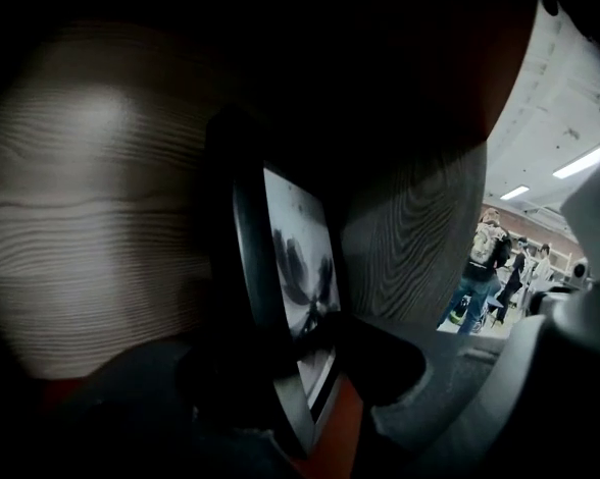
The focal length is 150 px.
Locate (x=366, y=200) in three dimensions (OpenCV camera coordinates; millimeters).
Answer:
(55, -33, 119)

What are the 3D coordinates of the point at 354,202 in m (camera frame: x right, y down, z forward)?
(0.047, -0.032, 0.126)

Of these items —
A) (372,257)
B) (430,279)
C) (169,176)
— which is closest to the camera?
(169,176)

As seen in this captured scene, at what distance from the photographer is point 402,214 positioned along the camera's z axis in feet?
0.33

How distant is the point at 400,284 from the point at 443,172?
89 mm

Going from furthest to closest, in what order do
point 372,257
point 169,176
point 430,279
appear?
point 372,257 > point 430,279 > point 169,176

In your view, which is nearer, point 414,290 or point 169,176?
point 169,176

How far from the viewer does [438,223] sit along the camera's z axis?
0.08m

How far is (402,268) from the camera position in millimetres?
103

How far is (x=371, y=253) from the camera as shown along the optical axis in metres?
0.12

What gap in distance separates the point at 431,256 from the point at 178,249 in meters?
0.16

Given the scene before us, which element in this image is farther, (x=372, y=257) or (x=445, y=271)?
(x=372, y=257)

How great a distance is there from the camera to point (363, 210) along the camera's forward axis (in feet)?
0.40

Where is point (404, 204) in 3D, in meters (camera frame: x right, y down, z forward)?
(0.077, -0.026, 0.099)

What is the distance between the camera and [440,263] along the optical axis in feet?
0.28

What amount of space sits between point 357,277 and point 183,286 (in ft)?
0.43

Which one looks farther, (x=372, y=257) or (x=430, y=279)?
(x=372, y=257)

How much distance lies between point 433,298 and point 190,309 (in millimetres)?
167

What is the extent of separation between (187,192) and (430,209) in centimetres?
15.3

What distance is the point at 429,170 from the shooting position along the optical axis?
84 mm

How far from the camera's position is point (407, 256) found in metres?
0.10

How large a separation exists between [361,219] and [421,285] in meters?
0.07

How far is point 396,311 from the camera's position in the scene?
0.349ft
